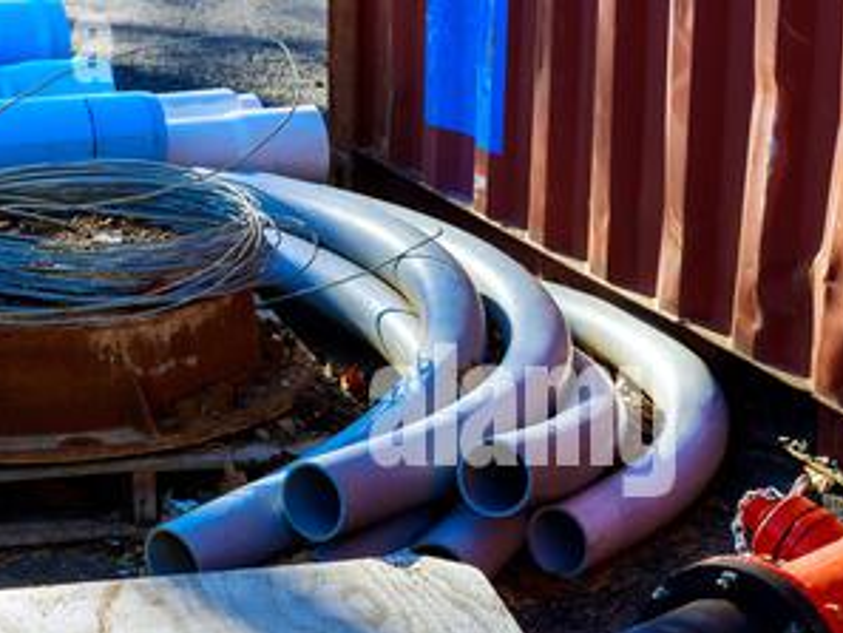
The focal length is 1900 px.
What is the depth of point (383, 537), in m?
4.812
